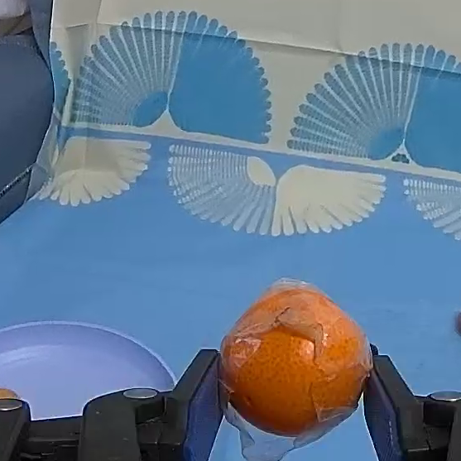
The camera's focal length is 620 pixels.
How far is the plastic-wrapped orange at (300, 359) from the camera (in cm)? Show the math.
Physical size ≈ 3.2 cm
Edge pixels: (242, 418), (346, 314)
Apparent size = √((346 - 242)² + (418 - 314)²) = 147 px
Depth = focal length × physical size / apparent size = 620 × 3.2 / 147 = 13.5 cm
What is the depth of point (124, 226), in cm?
67.6
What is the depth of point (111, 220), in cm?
68.9
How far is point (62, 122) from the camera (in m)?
0.78
